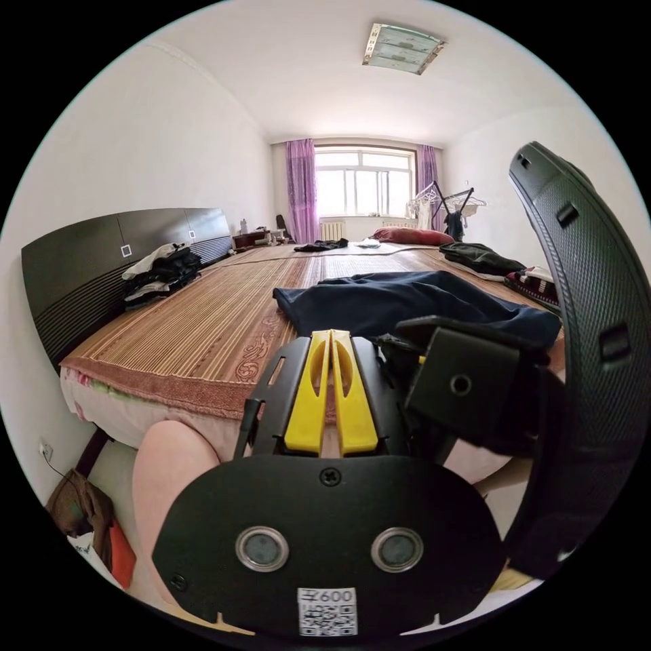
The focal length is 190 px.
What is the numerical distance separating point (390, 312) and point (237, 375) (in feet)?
1.101

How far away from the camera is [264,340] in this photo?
1.394 feet

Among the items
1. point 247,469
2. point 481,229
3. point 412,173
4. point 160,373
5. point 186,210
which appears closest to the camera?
point 247,469

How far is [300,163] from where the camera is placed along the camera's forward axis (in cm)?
374.1

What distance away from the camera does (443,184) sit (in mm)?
3709

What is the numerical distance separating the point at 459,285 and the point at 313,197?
5055 millimetres

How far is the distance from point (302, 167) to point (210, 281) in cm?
479.5

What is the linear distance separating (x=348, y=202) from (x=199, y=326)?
17.371 ft

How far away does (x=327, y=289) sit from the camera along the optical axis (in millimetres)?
468

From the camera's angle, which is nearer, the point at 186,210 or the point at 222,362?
the point at 222,362

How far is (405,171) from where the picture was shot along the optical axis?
12.630 feet

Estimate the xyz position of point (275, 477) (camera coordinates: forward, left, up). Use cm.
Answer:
(4.6, 1.5, -4.3)

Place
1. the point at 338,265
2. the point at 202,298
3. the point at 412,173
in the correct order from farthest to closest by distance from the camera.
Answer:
the point at 412,173
the point at 338,265
the point at 202,298

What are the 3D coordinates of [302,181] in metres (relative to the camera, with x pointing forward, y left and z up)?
(3.994, 0.628, 3.818)

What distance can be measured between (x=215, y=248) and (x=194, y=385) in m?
2.359

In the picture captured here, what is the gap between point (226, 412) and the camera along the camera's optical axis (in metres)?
0.251

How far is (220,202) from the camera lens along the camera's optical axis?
2.092m

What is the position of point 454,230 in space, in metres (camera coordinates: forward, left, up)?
(2.636, -2.223, 1.762)

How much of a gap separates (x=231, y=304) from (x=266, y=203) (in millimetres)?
4457

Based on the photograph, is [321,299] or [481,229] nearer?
[321,299]

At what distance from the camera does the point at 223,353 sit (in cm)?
38.2

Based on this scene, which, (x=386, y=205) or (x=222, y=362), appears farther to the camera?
(x=386, y=205)

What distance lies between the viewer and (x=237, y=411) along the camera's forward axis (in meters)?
0.253
